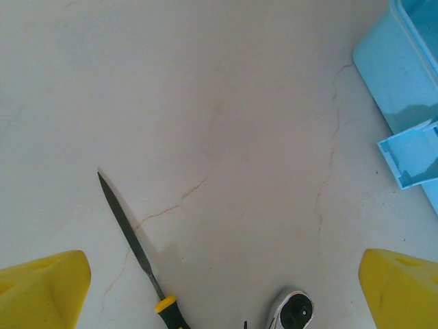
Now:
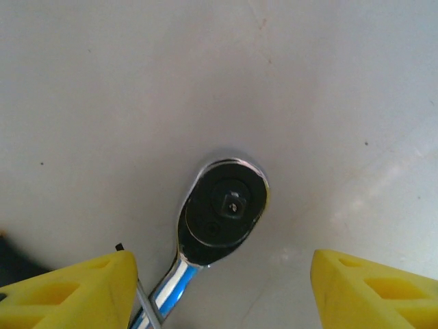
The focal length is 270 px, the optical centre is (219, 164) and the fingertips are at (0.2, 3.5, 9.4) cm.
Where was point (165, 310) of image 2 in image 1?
out of view
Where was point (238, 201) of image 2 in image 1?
[306, 310]
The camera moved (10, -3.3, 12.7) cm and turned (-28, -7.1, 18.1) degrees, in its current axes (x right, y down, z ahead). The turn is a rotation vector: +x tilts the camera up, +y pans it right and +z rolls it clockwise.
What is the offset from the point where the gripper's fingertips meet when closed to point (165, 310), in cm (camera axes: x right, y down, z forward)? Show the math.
Match in image 1: out of view, so can't triangulate
Estimated depth ≈ 10.5 cm
Right of the camera = (x - centre x) · depth / focal length = (165 - 219) · 10.5 / 270 = -2.1 cm
Down from the camera = (y - centre y) · depth / focal length = (310 - 164) · 10.5 / 270 = 5.7 cm
From the fingertips = (right, down, depth) - fingertips = (-2.1, 5.7, 10.5) - (0.2, 3.5, 9.4) = (-2.3, 2.2, 1.1) cm
Would closing now pinch that exact spot? no
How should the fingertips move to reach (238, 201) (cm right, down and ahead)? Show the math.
Match in image 1: (306, 310)
Lens distortion: small
With the camera's turn undone = (306, 310) rotated by (28, 7.1, -18.1) degrees = (353, 135)
Shift in x = 353 - 238 = 115 px
Pixels from centre = 353 - 219 = 134 px
Depth = (focal length · move right - pixels from centre · move ahead) / shift = (270 · 10 - 134 · 12.7) / 115 = (2700 - 1701.8) / 115 = 998.2 / 115 = 8.7 cm
Right of the camera = (x - centre x) · depth / focal length = (238 - 219) · 8.7 / 270 = 0.6 cm
Down from the camera = (y - centre y) · depth / focal length = (201 - 164) · 8.7 / 270 = 1.2 cm
From the fingertips = (right, down, depth) - fingertips = (0.6, 1.2, 8.7) - (0.2, 3.5, 9.4) = (0.4, -2.3, -0.7) cm
Would closing now pinch that exact spot? no
